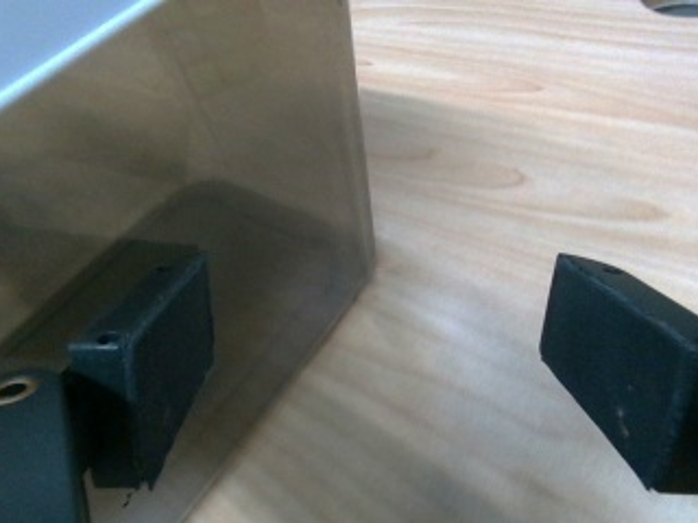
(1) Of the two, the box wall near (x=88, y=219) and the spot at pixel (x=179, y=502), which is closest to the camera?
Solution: The box wall near (x=88, y=219)
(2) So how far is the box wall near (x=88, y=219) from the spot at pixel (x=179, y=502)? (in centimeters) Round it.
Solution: 9 cm
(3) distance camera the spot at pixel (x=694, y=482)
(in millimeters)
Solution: 71 mm
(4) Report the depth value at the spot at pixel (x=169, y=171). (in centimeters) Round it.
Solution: 9 cm
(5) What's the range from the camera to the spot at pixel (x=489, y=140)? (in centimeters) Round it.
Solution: 22 cm
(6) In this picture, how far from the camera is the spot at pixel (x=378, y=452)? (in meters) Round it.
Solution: 0.14 m
